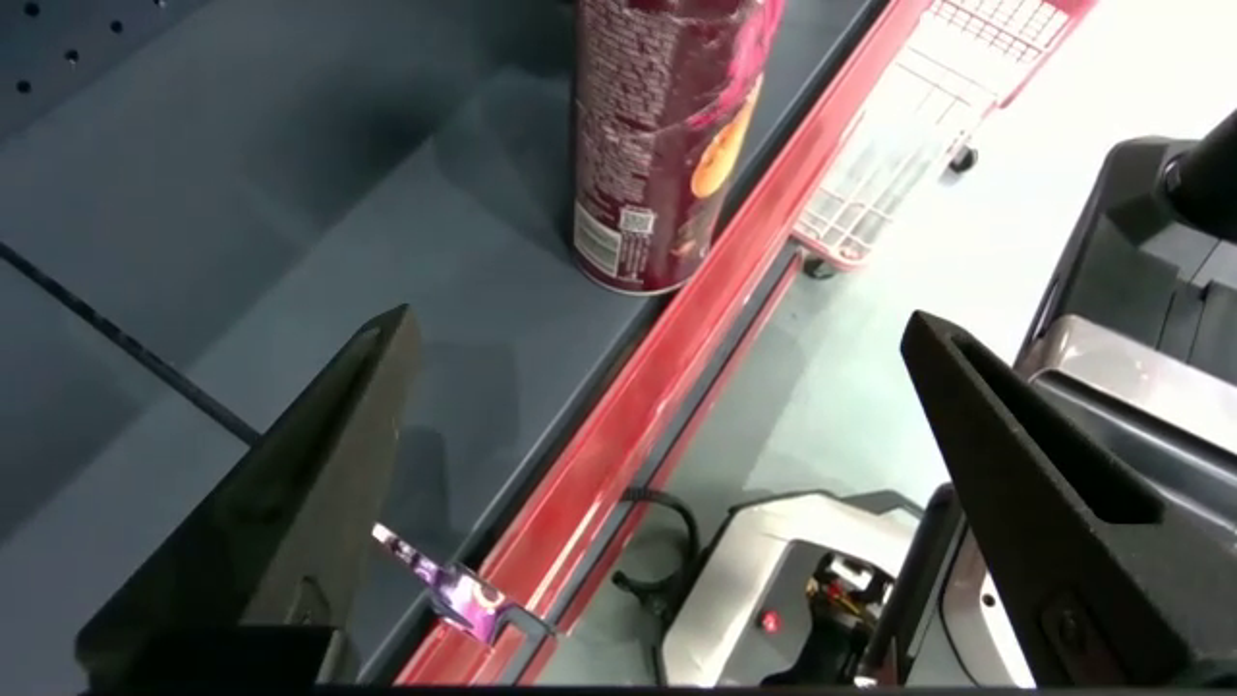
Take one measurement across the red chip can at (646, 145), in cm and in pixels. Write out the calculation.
Real span ≈ 5.7 cm
Opposite edges: (574, 144), (738, 147)
Span in the image = √((738 − 574)² + (147 − 144)²) = 164 px
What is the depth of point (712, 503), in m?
1.152
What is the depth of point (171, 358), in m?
0.258
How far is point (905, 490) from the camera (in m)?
1.212
